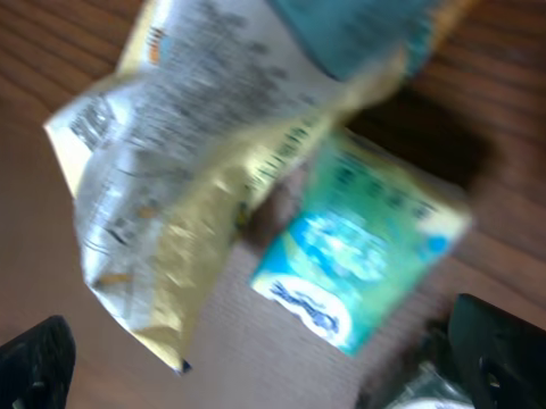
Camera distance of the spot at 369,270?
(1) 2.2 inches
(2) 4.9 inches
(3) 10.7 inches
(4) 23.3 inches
2
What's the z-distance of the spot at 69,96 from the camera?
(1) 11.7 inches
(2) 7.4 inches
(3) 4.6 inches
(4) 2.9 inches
2
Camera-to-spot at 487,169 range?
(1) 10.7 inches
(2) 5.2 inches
2
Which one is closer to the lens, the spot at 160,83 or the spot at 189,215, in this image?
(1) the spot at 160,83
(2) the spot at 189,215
1
